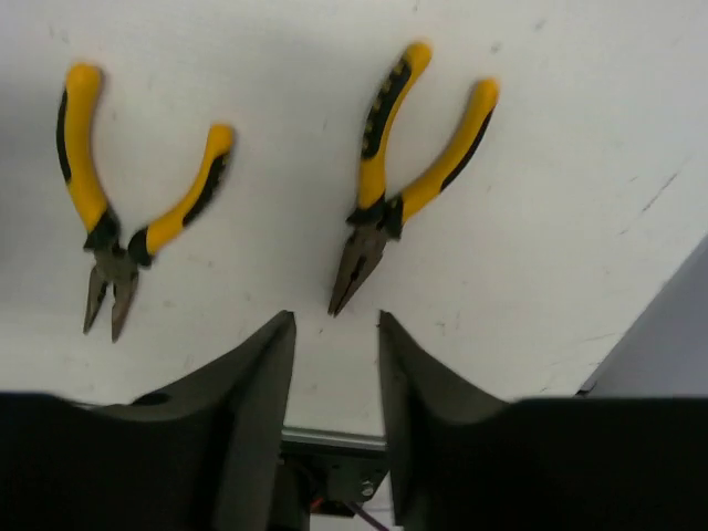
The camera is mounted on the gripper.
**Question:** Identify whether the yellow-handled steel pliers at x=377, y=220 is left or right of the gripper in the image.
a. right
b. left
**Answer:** a.

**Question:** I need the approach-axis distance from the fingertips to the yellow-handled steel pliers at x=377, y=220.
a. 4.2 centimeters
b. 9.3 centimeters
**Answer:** b.

